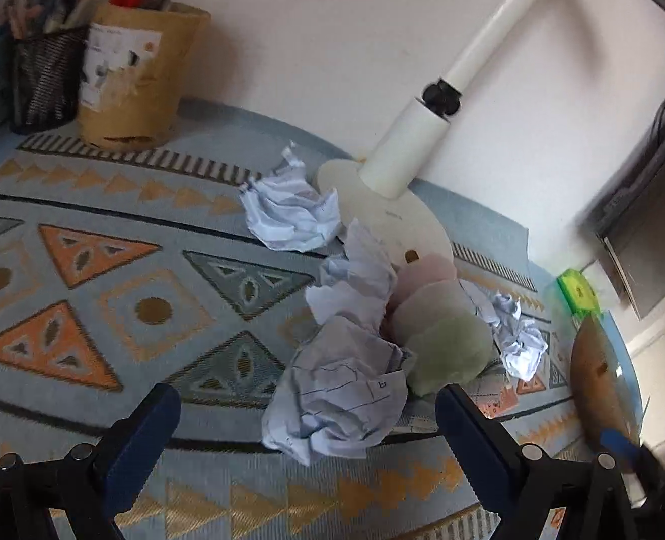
Along the viewing direction, how far away is the spot at (323, 475) (centimeters)?
Answer:
12.5
does the spot at (429, 341) exceed 30 centimeters in distance from the camera
Write 1 for yes and 0 for no.
Answer:
0
What's the range from the camera to the spot at (217, 508) (centimeters)?
Answer:
9.3
depth from camera for the spot at (137, 288)
I need it in centimeters.
Answer:
13.8
What's the camera depth reading for the spot at (170, 194) (centimeters)?
Answer:
19.1
distance camera the spot at (264, 525)
I need it in centimeters.
Answer:
9.6
Tell me how far into the scene the spot at (443, 351) sits, measured from the camera. I need it in centimeters.
Answer:
14.2
